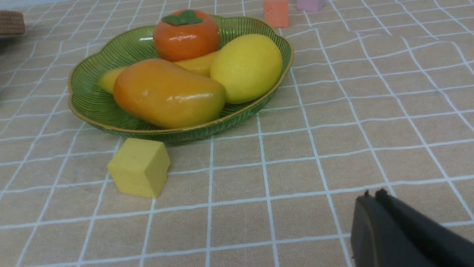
**Which side of centre, right or left, is the only one the yellow cube at pixel (x=139, y=164) is absent from?**
Right.

**If the lemon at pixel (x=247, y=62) got shoved away from the yellow cube at pixel (x=139, y=164), would it move to the right from the camera's view?**
Yes.

